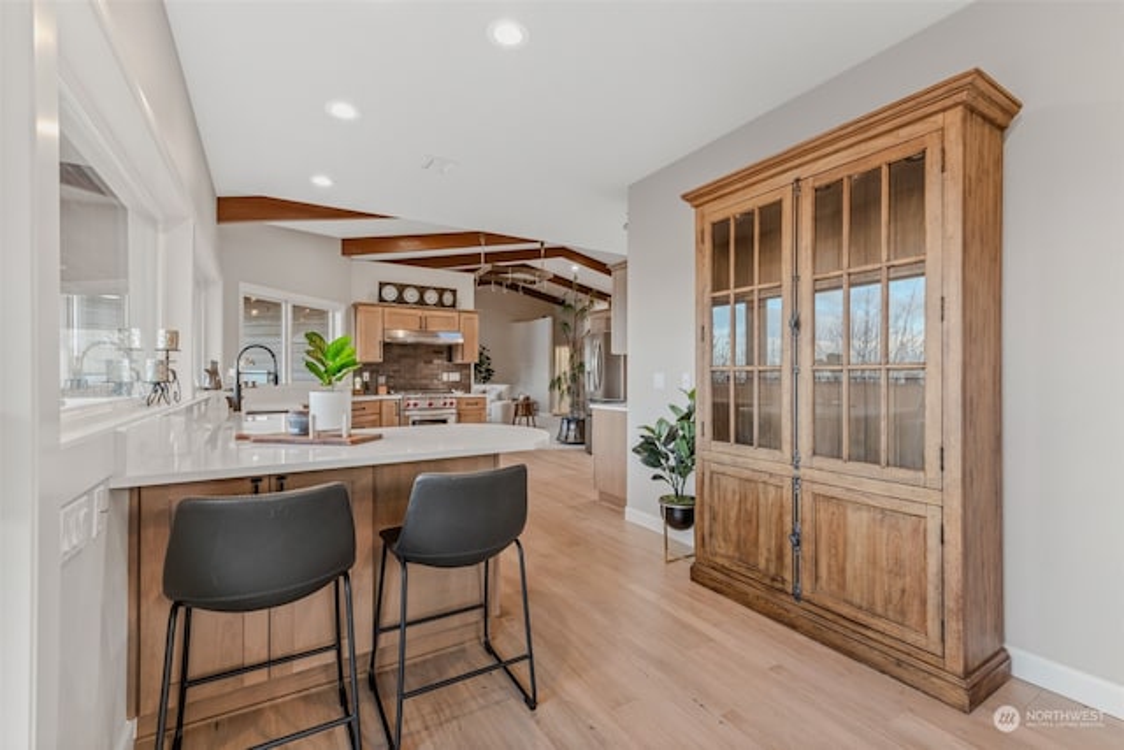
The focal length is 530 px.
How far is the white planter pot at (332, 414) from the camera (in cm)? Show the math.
Opposite edges: (330, 389), (330, 433)
True span: about 18.7 cm
Span in the image = 433 - 389 = 44 px
Depth = focal length * true span / span in the image = 530 * 18.7 / 44 = 225.2 cm
